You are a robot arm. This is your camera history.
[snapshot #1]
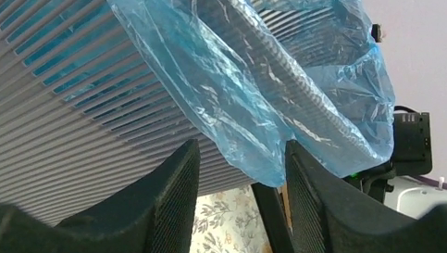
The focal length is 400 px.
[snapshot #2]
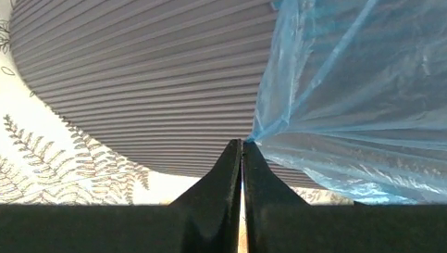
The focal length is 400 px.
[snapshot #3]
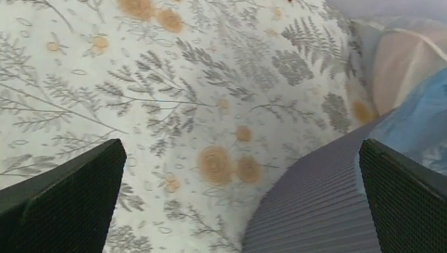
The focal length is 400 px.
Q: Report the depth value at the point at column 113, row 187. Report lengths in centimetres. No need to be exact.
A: Around 14 centimetres.
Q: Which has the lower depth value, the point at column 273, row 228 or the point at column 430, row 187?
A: The point at column 430, row 187.
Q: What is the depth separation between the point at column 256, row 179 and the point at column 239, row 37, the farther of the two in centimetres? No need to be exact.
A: Around 6 centimetres.
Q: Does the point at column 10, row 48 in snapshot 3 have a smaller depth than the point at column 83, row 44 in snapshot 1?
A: No.
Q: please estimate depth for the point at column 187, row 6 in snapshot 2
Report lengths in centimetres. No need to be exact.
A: Around 14 centimetres.
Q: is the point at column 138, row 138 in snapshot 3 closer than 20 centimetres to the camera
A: No.
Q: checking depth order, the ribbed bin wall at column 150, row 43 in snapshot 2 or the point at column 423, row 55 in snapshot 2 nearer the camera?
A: The point at column 423, row 55 in snapshot 2.
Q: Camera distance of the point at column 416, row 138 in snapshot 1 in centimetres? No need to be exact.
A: Around 43 centimetres.
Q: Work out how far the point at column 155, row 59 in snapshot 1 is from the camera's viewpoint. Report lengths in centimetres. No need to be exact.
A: Around 13 centimetres.
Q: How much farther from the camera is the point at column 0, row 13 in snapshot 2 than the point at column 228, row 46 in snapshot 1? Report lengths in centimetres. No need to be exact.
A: 11 centimetres.
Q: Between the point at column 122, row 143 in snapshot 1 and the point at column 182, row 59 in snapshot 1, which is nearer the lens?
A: The point at column 182, row 59 in snapshot 1.
